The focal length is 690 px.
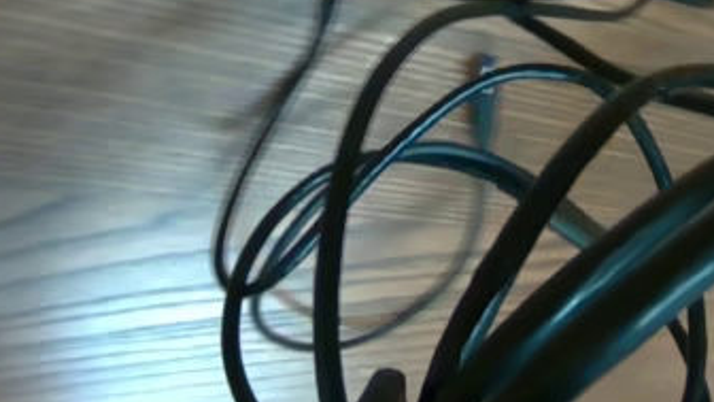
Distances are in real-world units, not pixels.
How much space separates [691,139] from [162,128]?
9.94 inches

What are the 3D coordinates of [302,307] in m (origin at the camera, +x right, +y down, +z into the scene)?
(-0.023, 0.047, 0.320)

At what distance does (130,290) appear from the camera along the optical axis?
0.973 feet

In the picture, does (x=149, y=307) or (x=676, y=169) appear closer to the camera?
(x=149, y=307)

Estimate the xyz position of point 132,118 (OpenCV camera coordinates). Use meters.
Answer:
(-0.082, -0.031, 0.268)

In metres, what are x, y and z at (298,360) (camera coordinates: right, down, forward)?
(-0.026, 0.073, 0.331)

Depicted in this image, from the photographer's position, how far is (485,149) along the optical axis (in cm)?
30.8

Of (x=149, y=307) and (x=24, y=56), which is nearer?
(x=24, y=56)

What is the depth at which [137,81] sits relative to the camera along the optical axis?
0.863ft

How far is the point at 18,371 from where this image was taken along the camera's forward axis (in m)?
0.300

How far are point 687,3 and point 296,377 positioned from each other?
0.834 ft

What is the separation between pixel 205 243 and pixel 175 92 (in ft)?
0.212

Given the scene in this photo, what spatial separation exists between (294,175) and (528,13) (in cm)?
12.1

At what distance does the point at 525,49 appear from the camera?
0.293 meters

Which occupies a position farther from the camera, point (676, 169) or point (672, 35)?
point (676, 169)

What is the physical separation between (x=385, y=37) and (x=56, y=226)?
0.477 feet

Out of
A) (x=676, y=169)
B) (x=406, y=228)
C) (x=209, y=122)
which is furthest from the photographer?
(x=676, y=169)

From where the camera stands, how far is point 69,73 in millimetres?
256

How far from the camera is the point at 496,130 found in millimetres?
306

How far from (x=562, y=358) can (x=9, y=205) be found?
24.5cm

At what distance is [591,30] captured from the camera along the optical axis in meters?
0.297

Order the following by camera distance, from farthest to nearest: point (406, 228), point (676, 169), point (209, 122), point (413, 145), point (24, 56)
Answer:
point (676, 169) → point (406, 228) → point (413, 145) → point (209, 122) → point (24, 56)

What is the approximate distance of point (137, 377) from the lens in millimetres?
314
